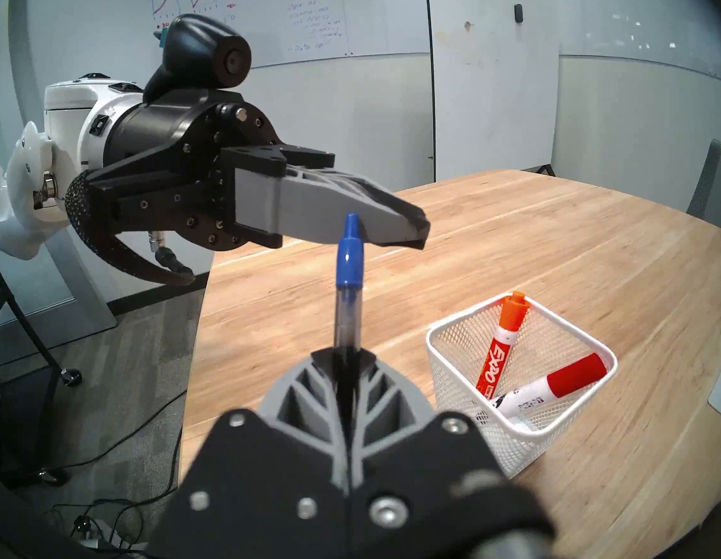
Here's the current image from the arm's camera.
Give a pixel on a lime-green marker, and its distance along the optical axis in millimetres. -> I don't see a lime-green marker.
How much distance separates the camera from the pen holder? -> 236 millimetres.
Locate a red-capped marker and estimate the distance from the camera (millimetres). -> column 554, row 383, 195 millimetres
